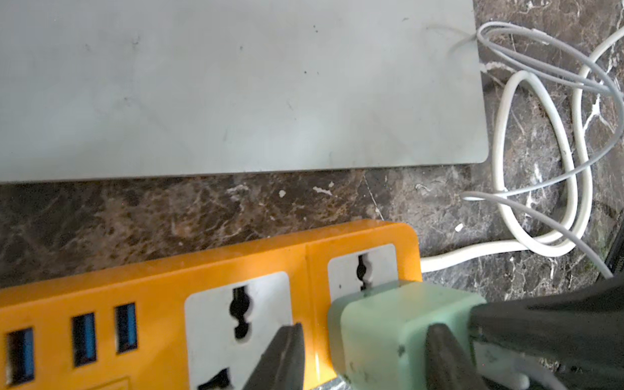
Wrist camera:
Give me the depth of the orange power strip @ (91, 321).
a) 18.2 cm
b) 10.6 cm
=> b)
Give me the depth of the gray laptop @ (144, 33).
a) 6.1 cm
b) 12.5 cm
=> b)
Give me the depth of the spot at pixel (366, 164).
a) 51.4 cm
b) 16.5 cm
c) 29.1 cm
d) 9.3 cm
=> b)
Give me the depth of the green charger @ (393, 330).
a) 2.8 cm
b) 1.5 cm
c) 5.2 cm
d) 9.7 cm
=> d)
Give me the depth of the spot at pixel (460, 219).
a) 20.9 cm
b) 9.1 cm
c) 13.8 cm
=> a)
